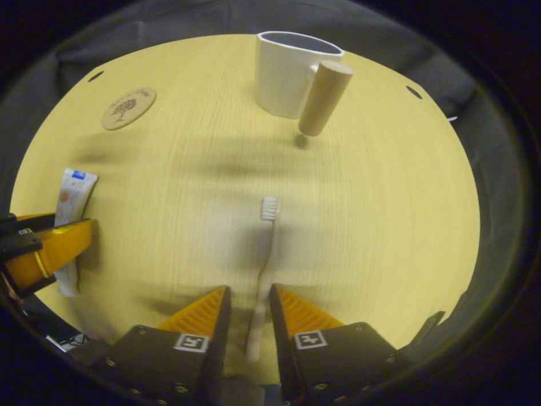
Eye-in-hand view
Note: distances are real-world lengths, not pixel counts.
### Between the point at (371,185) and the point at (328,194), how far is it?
About 55 millimeters, straight-line.

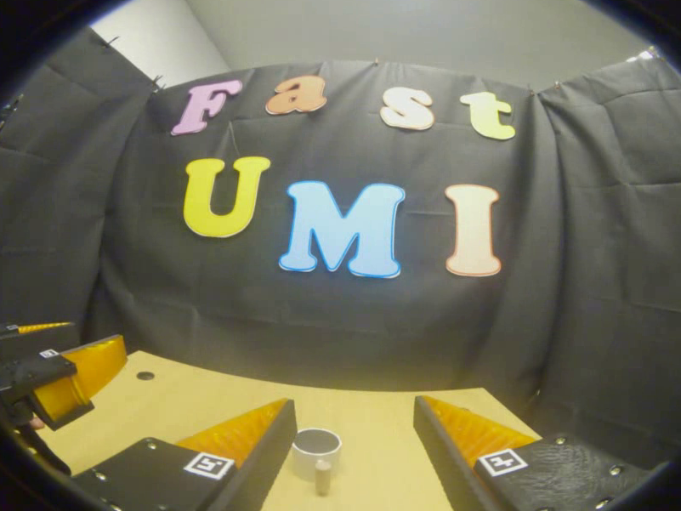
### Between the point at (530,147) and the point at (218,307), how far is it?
About 1246 millimeters, straight-line.

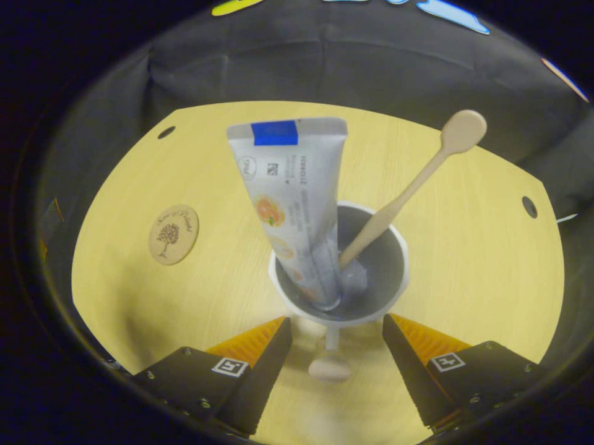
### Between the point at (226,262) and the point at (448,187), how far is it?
About 315 millimeters, straight-line.

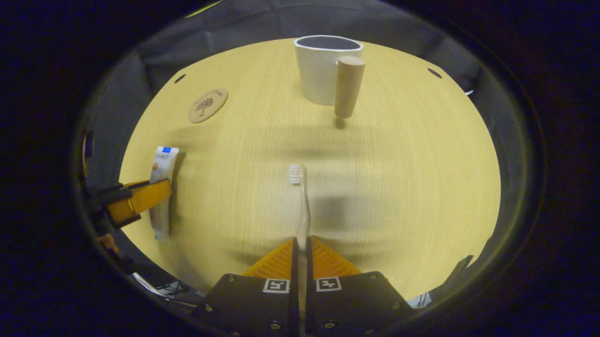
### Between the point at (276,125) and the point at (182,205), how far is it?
About 189 millimeters, straight-line.

